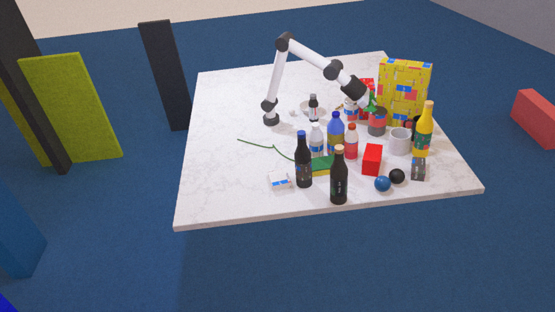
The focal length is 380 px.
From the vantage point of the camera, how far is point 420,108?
1.54m

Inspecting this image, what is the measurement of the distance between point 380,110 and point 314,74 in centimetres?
62.3

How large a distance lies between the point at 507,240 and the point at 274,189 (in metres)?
1.59

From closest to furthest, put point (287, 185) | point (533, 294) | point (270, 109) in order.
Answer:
point (287, 185)
point (270, 109)
point (533, 294)

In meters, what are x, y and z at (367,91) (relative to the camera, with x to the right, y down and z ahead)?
(0.342, -0.243, 1.457)

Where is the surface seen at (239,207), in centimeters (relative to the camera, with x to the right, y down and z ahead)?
(-13.5, 18.1, 136.1)

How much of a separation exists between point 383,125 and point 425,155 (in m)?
0.21

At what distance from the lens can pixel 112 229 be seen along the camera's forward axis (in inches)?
99.76

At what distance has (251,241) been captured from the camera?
7.729ft

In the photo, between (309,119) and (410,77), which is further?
(309,119)

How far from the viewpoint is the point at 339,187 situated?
4.173 ft

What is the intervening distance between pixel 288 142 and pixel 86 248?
1615 millimetres

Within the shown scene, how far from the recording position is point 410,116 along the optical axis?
157.9 centimetres

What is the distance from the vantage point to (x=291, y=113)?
177.2cm

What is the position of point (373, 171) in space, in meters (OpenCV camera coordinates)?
(0.352, 0.055, 1.405)

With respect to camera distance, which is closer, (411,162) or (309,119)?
(411,162)

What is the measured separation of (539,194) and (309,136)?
1.85 meters

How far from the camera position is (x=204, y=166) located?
5.107 feet

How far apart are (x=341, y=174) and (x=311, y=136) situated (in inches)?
10.68

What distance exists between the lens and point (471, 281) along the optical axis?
6.617ft

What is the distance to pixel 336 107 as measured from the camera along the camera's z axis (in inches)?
71.33

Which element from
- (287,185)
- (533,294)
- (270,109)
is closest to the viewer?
(287,185)

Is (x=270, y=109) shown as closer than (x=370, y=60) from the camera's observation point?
Yes
